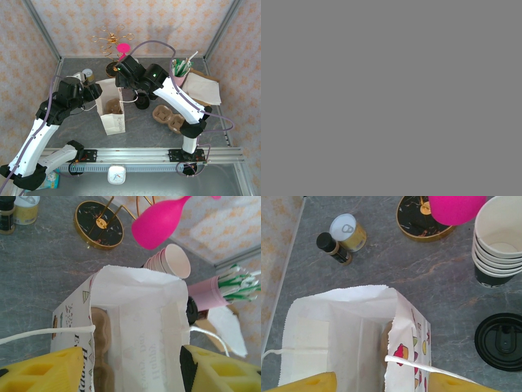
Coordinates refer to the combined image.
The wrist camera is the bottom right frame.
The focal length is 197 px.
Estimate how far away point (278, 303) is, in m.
0.60
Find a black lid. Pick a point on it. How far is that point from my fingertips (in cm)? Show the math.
Where the fingertips would meet: at (382, 381), depth ≈ 9.3 cm
Black lid: at (506, 341), depth ≈ 31.4 cm
Ahead = object depth − fingertip depth = 31.4 − 9.3 = 22.1 cm
Right of the fingertips ≈ 20.1 cm
Down from the fingertips ≈ 1.9 cm
Total distance = √(ahead² + right² + down²) = √(22.1² + 20.1² + 1.9²) = 29.9 cm
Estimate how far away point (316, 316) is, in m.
0.24
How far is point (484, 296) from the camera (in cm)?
39.5
